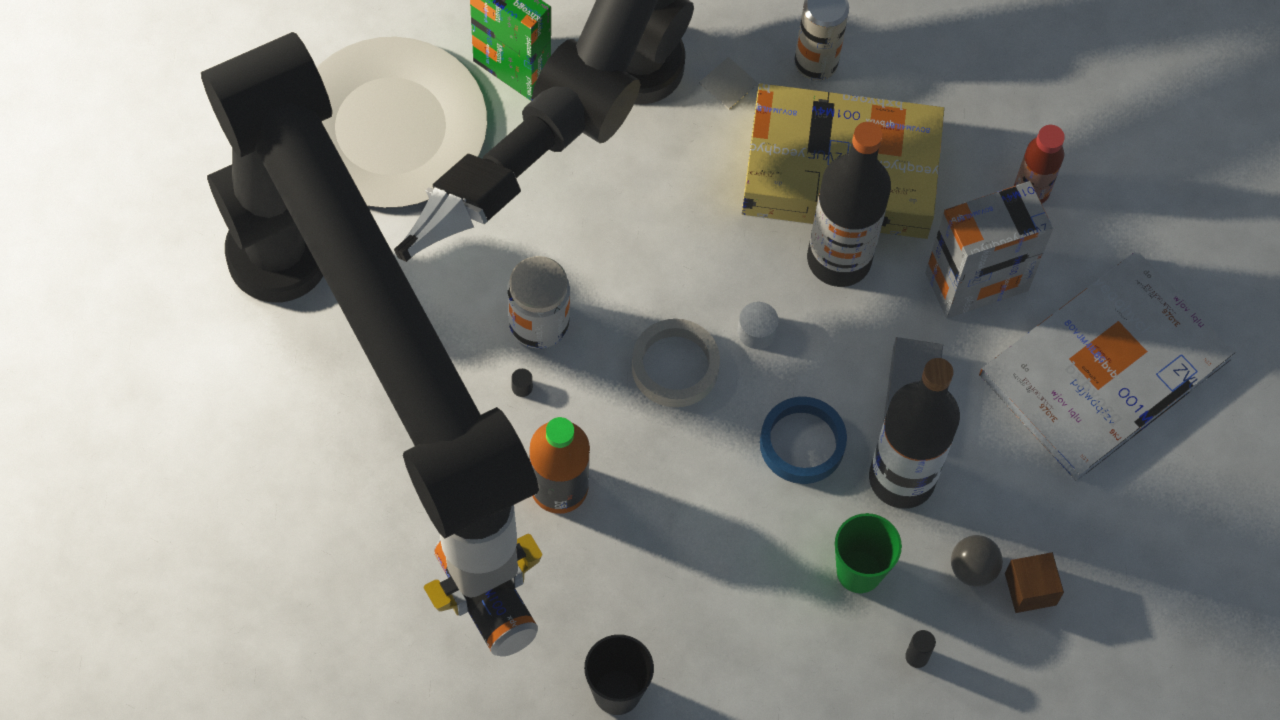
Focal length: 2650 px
Query: Is point (500, 535) or the cap at (522, 382) the nearer one? Return JSON.
Result: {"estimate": "point (500, 535)"}
Query: need distance the ball at (976, 560) to the cup at (618, 672)
Use feet. Return JSON.
Result: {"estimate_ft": 1.3}
Query: How far from the camera would you say the cup at (618, 672) is (feet)? Return JSON.
Result: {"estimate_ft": 9.4}
Query: Checking: how far is point (535, 443) from my camera right now (feet)? Return JSON.
Result: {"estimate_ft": 9.3}
Query: What's the range from the camera to the ball at (976, 560) (feet)? Return JSON.
Result: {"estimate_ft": 9.4}
Query: How far away does point (1055, 458) sit from the point where this was shot (feet)? Return JSON.
Result: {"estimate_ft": 9.8}
Query: Point (929, 266) — depth (feet)? Return JSON.
Result: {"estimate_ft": 10.0}
Query: Point (1073, 524) is less than 21 feet from camera, true? Return JSON.
Result: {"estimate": true}
